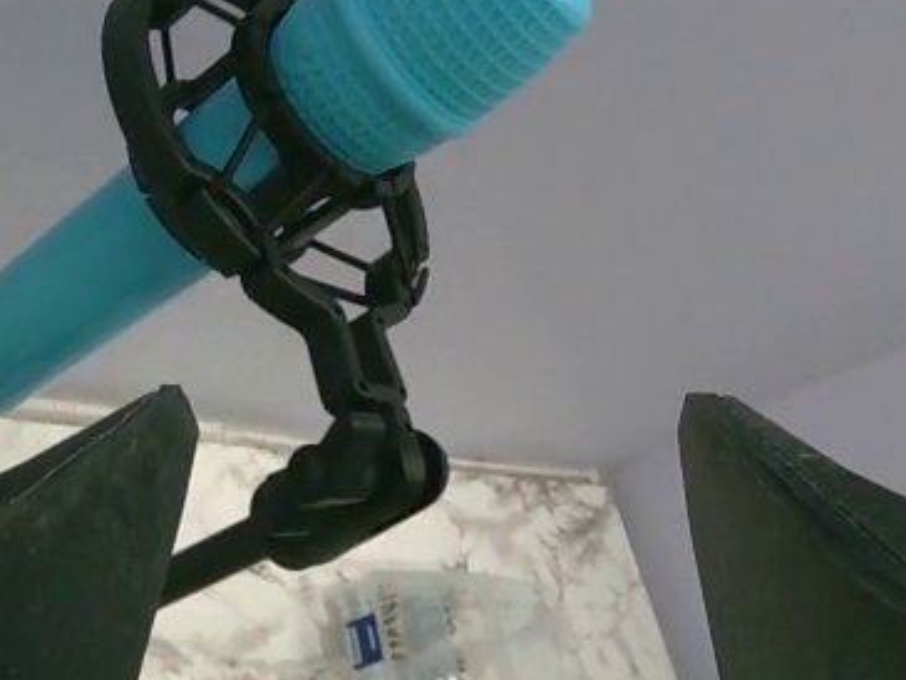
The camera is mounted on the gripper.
measured fingertip distance to the microphone at (423, 26) ... 81 millimeters.
